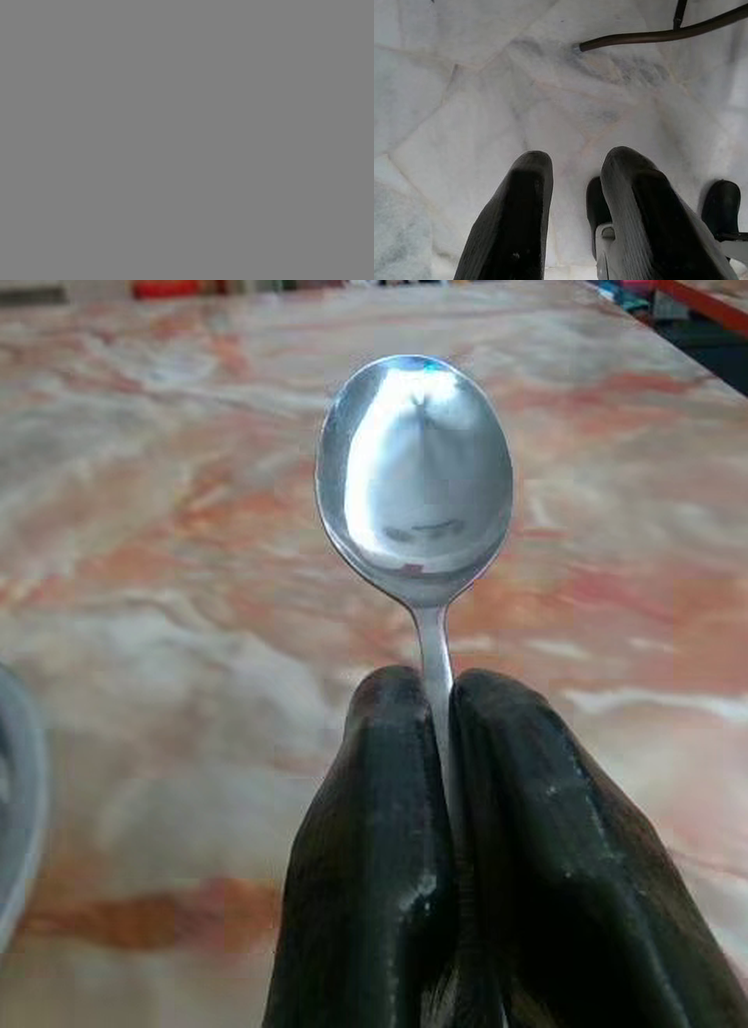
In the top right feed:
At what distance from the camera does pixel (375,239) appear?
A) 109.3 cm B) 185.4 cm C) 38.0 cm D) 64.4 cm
D)
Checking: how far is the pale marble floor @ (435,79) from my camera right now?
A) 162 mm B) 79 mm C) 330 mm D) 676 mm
D)
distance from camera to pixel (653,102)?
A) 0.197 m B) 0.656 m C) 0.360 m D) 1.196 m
B)
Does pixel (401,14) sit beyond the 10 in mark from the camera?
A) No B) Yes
B)
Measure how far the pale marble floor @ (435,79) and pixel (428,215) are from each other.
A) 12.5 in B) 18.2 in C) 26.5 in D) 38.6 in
A)
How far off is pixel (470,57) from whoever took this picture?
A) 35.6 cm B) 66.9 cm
B)
